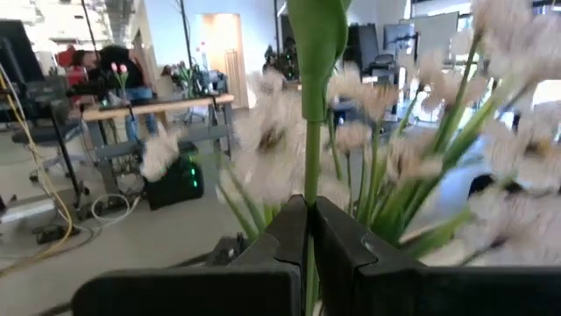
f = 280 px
- depth to the spot at <13, 119>: 2.06 m
- farther one between the spot at <401, 17> and the spot at <3, 246>: the spot at <401, 17>
- farther item, the spot at <175, 14> vs the spot at <22, 209>: the spot at <175, 14>
- distance from the spot at <95, 93> to the spot at <13, 119>: 0.66 m
- distance camera to the spot at <168, 262>: 1.79 m
- the spot at <175, 14> distance from the spot at <168, 262>: 3.23 m
- the spot at <95, 93> observed depth: 2.58 m
- 3D distance between the spot at <22, 209> and the spot at <401, 17>: 5.05 m
